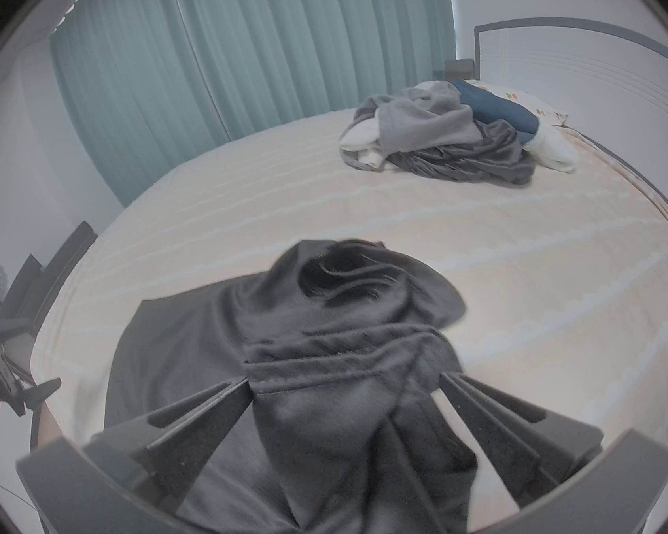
As far as I can tell, the surface at 504,234 is 16.8 centimeters from the camera.
The surface at 259,105 is farther from the camera than the surface at 407,275 by 105.9 centimeters.
The surface at 209,228 lies at roughly 30.3 centimeters from the camera.
The z-distance from the camera to the surface at 331,87 is 112.4 centimeters.
